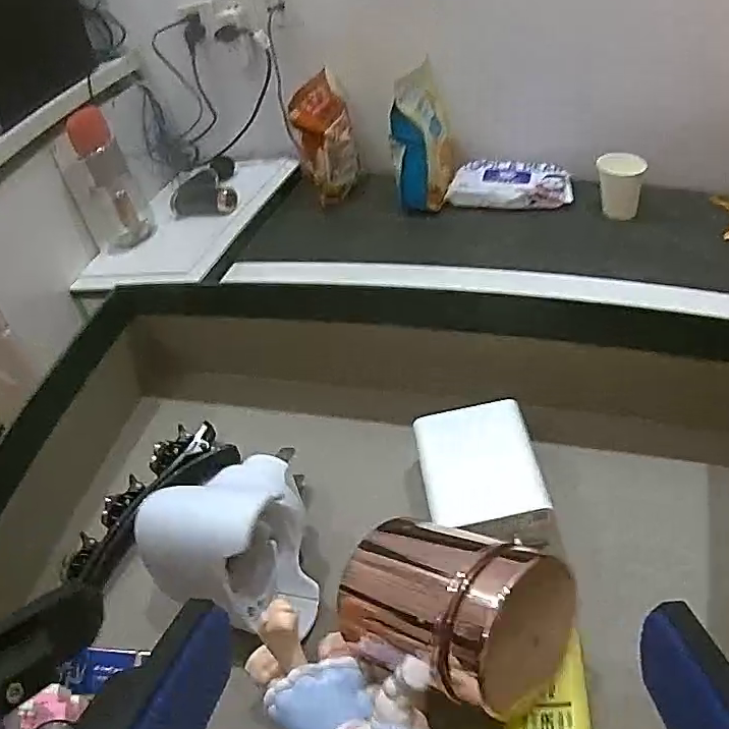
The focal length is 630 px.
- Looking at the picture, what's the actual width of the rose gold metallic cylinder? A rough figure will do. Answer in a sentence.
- The physical width of the rose gold metallic cylinder comes out to 4 centimetres.
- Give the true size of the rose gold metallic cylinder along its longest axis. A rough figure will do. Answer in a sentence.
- The length of the rose gold metallic cylinder is about 6 centimetres.
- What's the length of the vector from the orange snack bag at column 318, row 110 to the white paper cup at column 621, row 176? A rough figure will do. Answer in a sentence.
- The real-world distance between the orange snack bag at column 318, row 110 and the white paper cup at column 621, row 176 is approximately 49 centimetres.
